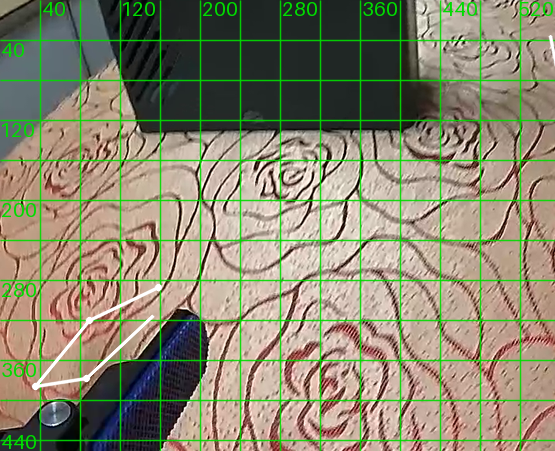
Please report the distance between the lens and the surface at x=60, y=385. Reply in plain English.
The distance between the lens and the surface at x=60, y=385 is 195 millimeters.

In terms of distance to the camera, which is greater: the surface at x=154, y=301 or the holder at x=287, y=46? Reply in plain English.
Depth comparison of the surface at x=154, y=301 and the holder at x=287, y=46: the farther is the holder at x=287, y=46.

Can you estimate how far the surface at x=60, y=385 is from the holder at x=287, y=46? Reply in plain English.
The holder at x=287, y=46 and the surface at x=60, y=385 sit about 221 millimeters from each other.

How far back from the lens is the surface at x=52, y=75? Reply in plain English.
Along the camera's viewing axis, the surface at x=52, y=75 is 827 millimeters out.

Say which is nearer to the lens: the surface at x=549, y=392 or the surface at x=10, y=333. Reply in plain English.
Of the surface at x=549, y=392 and the surface at x=10, y=333, the shallower in depth is the surface at x=549, y=392.

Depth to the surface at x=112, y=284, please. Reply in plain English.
The picture puts the surface at x=112, y=284 at a depth of 237 millimeters.

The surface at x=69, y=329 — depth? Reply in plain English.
From where the picture was taken, the surface at x=69, y=329 is about 220 millimeters away.

